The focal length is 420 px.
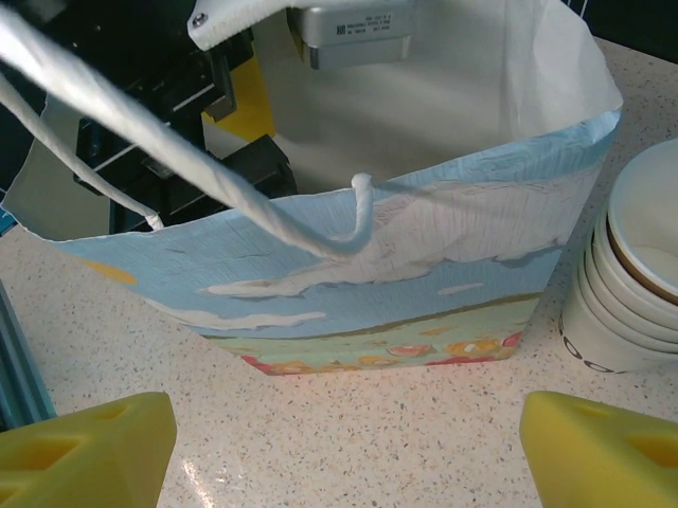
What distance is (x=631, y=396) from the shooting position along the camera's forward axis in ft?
0.998

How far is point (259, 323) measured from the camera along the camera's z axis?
222mm

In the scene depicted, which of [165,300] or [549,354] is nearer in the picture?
[165,300]

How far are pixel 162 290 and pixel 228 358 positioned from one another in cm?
22.6

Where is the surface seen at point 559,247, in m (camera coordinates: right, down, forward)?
(0.086, -0.004, 0.163)

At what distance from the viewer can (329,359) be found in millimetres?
314

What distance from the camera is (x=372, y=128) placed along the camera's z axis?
0.255 m

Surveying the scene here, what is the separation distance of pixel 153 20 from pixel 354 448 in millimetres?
313

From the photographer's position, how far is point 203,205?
0.149 m

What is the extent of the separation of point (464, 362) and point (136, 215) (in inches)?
10.95

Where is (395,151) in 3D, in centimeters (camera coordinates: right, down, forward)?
(3.6, -6.9, 27.1)

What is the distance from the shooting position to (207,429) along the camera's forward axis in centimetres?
36.8

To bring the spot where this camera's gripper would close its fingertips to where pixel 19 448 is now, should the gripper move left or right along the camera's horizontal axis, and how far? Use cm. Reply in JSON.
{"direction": "left", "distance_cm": 5.5}

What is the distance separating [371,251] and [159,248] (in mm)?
79

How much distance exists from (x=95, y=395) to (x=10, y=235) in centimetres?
29.6

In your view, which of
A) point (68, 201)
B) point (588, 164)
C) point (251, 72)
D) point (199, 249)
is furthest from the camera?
point (251, 72)

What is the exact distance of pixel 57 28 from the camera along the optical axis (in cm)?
11.8

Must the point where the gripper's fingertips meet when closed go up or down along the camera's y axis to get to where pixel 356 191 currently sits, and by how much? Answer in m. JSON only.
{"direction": "up", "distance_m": 0.055}

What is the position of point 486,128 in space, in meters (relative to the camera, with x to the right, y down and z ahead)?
(0.086, -0.076, 0.242)

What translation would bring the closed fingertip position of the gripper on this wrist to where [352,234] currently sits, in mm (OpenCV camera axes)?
(3, -43, 52)

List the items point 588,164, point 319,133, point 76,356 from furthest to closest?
point 76,356 > point 319,133 > point 588,164

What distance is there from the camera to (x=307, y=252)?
0.157 metres

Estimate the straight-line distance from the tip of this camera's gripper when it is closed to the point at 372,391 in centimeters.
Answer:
26.9

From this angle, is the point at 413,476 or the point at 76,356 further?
the point at 76,356

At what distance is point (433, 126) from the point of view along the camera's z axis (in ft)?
0.815

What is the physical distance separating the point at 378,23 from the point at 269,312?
0.136 meters
